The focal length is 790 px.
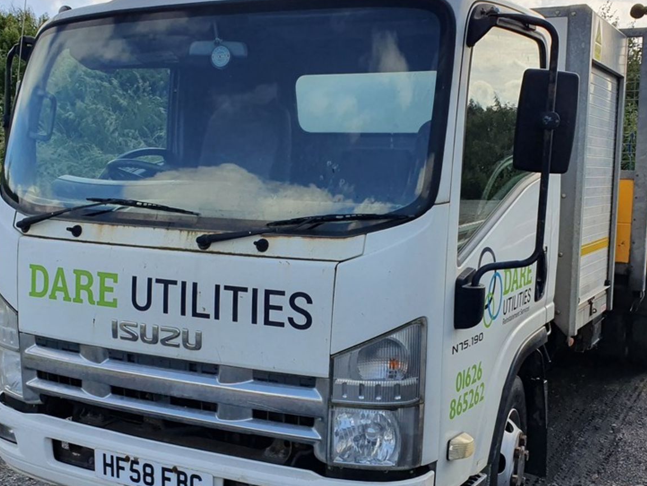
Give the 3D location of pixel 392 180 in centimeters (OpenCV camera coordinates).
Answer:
(22, -20, 258)

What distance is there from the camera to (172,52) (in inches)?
119

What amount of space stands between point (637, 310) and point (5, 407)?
15.5 feet

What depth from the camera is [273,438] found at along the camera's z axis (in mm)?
2638

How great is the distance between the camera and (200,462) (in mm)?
2609

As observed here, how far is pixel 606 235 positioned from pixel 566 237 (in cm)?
83

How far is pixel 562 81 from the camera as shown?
104 inches

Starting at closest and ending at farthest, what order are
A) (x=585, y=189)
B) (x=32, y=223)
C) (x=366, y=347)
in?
(x=366, y=347) → (x=32, y=223) → (x=585, y=189)

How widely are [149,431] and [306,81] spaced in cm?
137

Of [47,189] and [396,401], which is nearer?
[396,401]

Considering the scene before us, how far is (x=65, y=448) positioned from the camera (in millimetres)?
2935

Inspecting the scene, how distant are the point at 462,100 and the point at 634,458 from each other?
286cm

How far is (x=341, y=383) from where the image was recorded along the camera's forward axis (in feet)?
8.11

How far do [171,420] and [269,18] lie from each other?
1.46m

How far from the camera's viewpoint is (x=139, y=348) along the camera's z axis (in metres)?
2.75

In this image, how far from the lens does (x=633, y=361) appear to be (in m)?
6.25

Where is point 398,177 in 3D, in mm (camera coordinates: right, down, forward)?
(244, -213, 2573)

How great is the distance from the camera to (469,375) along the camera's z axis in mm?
2761

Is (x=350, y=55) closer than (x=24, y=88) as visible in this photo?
Yes

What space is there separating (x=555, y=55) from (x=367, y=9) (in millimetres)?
648

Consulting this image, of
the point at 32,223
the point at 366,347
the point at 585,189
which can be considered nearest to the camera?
the point at 366,347

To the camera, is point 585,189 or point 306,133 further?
point 585,189

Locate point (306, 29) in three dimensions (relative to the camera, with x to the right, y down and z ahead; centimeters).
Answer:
(-6, -75, 280)
